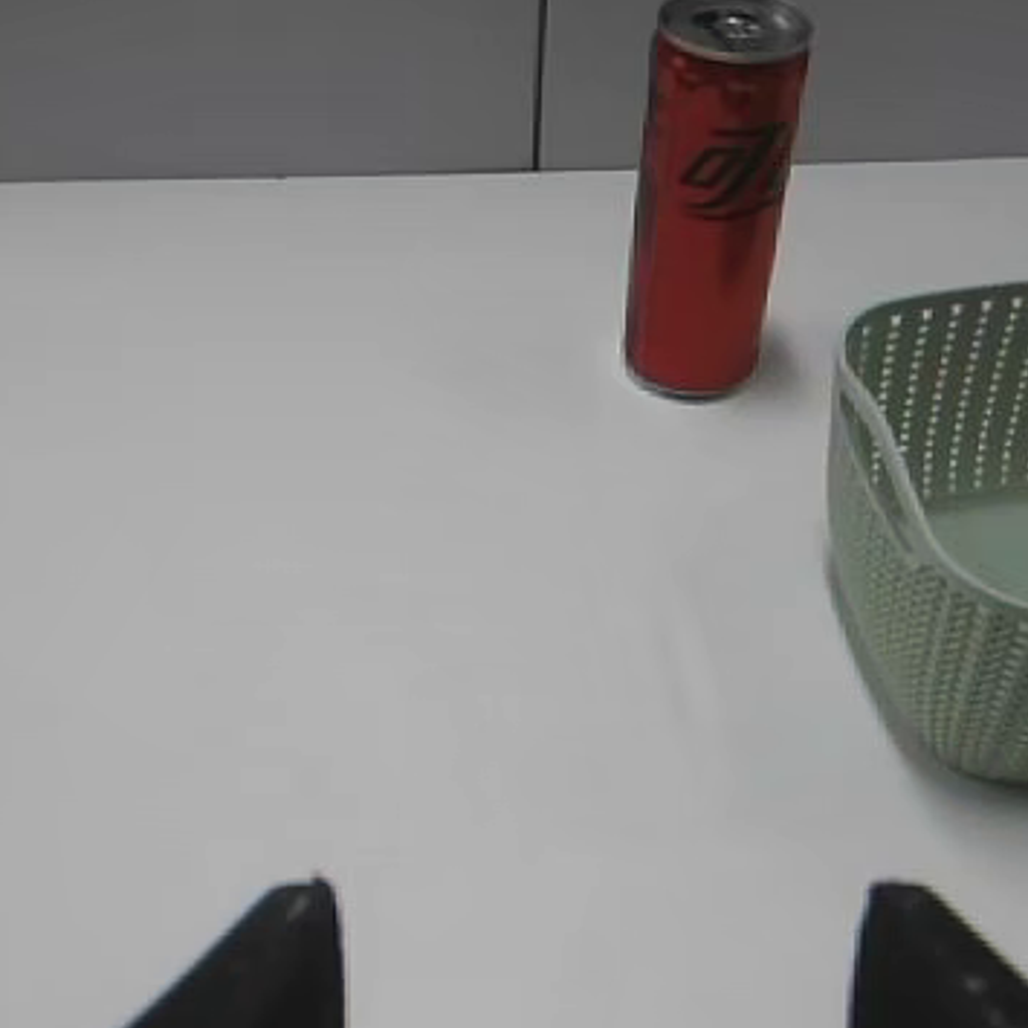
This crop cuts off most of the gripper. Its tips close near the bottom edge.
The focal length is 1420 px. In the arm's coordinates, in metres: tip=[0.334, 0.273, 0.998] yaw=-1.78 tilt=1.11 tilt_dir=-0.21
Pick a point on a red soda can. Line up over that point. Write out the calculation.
Red soda can: at (716, 195)
Spot straight below the gripper: below the image
Error right in the image ≈ 0.048 m
Error up in the image ≈ 0.382 m
Image right, in the arm's axes = (cos(yaw), sin(yaw)) = (cos(-1.78), sin(-1.78)) = (-0.208, -0.978)
Image up, in the arm's axes = (-sin(yaw), cos(yaw)) = (0.978, -0.208)
Move = error right × image right + error up × image up = 0.048 × (-0.208, -0.978) + 0.382 × (0.978, -0.208) = (0.364, -0.126) m
New position = tip + move = (0.334, 0.273) + (0.364, -0.126) = (0.698, 0.147) m
Length of the move = √(0.364² + (-0.126)²) = 0.385 m
Lined up to begin with (within 0.02 m)? 0.385 ≥ 0.02, so no
